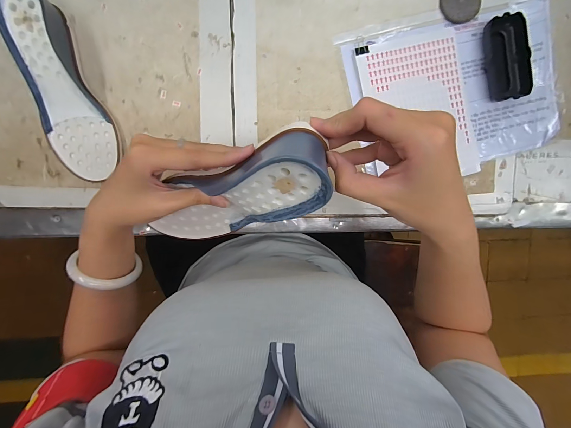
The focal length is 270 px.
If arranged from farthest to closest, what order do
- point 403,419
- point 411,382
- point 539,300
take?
point 539,300
point 411,382
point 403,419

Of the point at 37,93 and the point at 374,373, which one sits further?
the point at 37,93

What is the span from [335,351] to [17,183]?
47.7cm

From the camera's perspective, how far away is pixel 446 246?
0.752 feet

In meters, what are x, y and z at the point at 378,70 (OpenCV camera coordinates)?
(0.132, -0.203, 0.379)

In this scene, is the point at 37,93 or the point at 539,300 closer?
the point at 37,93

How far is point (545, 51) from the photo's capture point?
1.260 ft

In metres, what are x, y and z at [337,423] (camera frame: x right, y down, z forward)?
(0.033, 0.133, 0.169)

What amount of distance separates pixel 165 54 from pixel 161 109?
7.2cm

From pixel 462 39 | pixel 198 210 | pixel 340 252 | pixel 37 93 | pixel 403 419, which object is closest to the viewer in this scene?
pixel 403 419

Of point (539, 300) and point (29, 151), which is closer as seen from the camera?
point (29, 151)

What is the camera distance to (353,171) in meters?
0.20

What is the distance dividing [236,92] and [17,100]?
0.979 feet

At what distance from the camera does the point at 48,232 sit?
0.41m

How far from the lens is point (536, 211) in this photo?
44.7 cm

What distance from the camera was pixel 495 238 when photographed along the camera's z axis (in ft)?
4.36

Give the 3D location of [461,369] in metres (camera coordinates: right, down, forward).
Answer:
(0.175, 0.154, 0.265)

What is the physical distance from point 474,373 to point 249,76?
0.43m

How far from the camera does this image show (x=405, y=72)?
38.4 centimetres

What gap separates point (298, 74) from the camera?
0.38 meters

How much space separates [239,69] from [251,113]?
62 mm

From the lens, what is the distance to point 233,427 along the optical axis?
0.548 feet

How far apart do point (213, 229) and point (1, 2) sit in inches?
13.81
